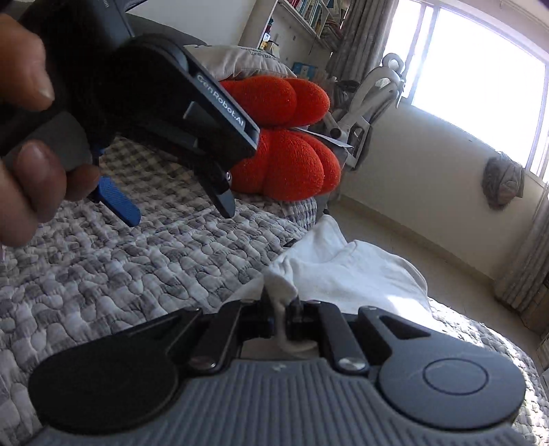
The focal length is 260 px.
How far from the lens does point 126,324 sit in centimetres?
14.7

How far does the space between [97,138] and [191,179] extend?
1.166 ft

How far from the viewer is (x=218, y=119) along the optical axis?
10.6cm

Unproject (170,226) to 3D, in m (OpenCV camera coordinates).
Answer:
(-0.125, -0.001, 0.281)

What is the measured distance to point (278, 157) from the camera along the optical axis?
0.437m

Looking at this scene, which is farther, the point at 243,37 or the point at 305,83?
the point at 243,37

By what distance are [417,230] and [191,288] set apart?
7.196ft

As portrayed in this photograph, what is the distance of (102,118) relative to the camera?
9.1cm

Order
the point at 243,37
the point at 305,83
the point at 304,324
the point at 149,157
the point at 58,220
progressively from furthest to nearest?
the point at 243,37
the point at 305,83
the point at 149,157
the point at 58,220
the point at 304,324

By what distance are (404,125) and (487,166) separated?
0.833m

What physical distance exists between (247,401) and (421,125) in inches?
90.70

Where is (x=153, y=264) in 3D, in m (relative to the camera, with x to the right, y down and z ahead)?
(-0.111, 0.033, 0.210)

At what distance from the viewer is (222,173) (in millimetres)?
138

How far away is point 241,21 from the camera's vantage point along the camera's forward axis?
105.0 cm

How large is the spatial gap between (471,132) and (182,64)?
7.849ft

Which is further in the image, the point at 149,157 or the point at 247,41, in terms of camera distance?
the point at 247,41

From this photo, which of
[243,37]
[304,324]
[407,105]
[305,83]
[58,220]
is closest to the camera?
[304,324]

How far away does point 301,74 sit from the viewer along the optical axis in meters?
1.778

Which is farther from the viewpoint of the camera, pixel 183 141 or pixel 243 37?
pixel 243 37

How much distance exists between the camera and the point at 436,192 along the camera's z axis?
6.022 feet

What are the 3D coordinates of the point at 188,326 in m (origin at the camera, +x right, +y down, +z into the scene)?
(-0.029, 0.032, 0.075)

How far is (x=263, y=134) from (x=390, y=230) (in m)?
1.884

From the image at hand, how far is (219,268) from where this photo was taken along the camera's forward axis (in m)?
0.244
